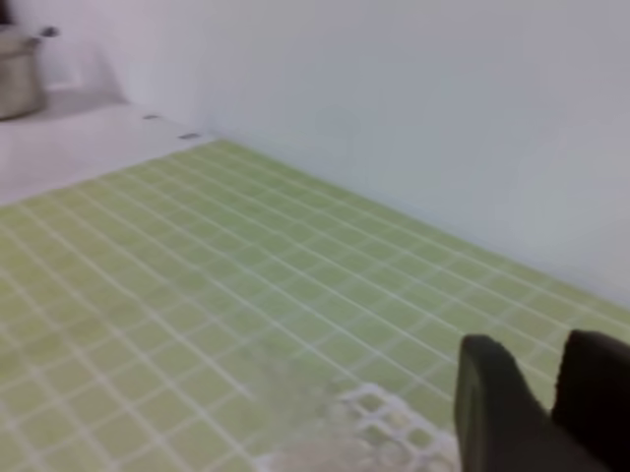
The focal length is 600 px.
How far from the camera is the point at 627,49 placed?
0.513 meters

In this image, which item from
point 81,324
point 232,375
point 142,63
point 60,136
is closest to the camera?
point 232,375

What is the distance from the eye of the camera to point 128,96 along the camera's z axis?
126.7 cm

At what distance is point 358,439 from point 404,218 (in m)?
0.437

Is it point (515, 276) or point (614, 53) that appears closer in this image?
point (614, 53)

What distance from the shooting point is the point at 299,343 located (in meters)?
0.553

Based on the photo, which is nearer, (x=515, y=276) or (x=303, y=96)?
(x=515, y=276)

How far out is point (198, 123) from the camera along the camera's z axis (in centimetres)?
109.9

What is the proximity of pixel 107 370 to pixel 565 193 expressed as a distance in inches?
18.60

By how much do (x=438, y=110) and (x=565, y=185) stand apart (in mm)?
166

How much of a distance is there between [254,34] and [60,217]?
380 millimetres

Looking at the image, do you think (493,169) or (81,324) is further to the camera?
(493,169)

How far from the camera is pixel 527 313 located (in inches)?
23.21

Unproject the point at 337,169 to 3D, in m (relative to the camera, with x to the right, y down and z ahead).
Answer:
(0.047, -0.119, 0.856)

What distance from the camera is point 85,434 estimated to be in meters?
0.466

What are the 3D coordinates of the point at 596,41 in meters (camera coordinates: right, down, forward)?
(0.256, -0.186, 0.530)

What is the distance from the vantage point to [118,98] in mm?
1293

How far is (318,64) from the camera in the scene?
2.639 ft

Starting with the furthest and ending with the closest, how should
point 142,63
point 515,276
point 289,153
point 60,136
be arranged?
point 142,63 > point 60,136 > point 289,153 > point 515,276

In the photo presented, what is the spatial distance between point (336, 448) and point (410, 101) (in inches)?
18.44

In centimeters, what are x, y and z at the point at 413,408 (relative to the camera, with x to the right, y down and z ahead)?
(8.8, 12.5, 48.1)

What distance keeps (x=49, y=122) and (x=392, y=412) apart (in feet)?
3.284

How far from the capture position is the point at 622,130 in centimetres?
54.3
